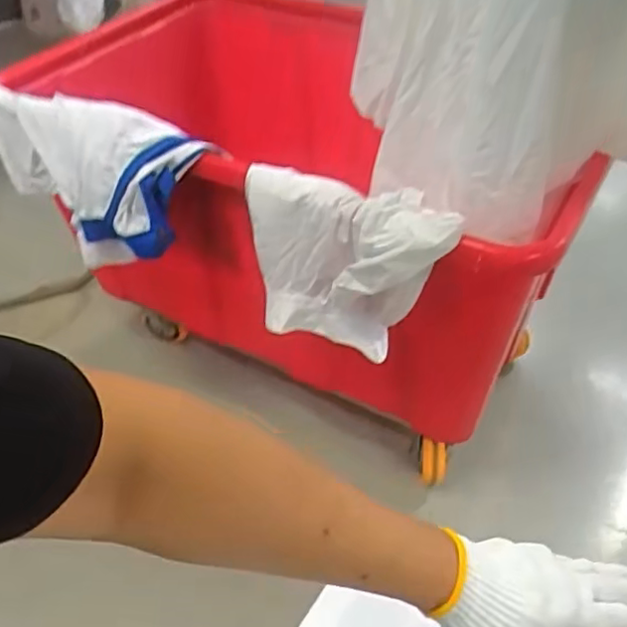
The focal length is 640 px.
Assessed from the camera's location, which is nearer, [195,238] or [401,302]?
[401,302]

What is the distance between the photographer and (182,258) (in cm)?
141.5

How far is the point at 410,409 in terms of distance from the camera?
1.472 m

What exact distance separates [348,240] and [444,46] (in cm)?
34.9

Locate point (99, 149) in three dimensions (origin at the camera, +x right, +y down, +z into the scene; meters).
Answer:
(-0.422, -0.324, 1.270)

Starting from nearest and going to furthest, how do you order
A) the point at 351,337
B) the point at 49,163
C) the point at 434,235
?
the point at 434,235, the point at 351,337, the point at 49,163

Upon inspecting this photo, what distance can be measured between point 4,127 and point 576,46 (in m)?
1.172

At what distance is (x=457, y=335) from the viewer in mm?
1251

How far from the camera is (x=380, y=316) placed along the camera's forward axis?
44.38 inches

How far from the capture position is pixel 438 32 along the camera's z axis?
102.9 centimetres

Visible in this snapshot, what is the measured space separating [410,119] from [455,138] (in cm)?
8.8

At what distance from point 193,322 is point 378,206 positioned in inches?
30.91

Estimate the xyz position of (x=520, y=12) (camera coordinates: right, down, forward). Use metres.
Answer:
(0.292, -0.425, 0.913)

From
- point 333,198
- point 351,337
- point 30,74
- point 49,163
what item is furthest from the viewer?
point 30,74

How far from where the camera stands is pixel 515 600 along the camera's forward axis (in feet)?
1.299

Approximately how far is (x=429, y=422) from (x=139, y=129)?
87.9cm

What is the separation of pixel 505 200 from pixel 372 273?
0.238 m

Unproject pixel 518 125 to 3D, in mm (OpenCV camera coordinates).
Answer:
(294, -270, 925)

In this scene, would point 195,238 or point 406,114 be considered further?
point 195,238

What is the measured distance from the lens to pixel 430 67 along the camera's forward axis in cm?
107.7

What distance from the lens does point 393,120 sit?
1.201 meters

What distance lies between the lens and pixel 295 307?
1.222 meters

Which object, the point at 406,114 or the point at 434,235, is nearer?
the point at 434,235
